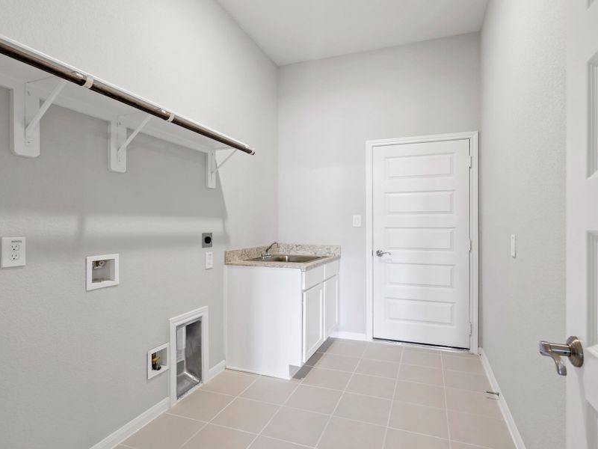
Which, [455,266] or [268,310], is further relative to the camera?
[455,266]

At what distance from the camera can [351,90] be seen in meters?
3.53

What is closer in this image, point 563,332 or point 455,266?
point 563,332

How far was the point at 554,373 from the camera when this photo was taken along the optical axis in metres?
1.26

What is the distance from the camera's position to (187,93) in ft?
7.68

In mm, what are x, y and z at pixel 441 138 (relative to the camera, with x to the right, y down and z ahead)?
(1331, -809, 3220)

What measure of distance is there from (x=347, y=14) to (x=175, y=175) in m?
2.00

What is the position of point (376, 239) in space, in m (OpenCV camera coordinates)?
(0.77, 0.15, 3.43)

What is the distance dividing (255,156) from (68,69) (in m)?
2.12

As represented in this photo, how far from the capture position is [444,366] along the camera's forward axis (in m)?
2.84

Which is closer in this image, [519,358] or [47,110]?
[47,110]

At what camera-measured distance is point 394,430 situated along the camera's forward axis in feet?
6.42

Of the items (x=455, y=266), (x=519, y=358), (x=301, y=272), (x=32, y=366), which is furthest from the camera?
(x=455, y=266)

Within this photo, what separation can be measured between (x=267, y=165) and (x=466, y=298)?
230cm

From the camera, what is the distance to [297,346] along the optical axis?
260cm

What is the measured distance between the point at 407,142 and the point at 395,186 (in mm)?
438

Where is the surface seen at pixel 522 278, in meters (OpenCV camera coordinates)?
(1.09, 0.26, 1.69)

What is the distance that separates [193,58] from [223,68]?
1.32 feet

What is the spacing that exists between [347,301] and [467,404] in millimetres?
1460

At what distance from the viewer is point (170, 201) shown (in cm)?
220

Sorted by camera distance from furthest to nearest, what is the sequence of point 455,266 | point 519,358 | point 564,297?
point 455,266 > point 519,358 > point 564,297

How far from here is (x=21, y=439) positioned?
1372 millimetres

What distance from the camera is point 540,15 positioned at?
1.42m
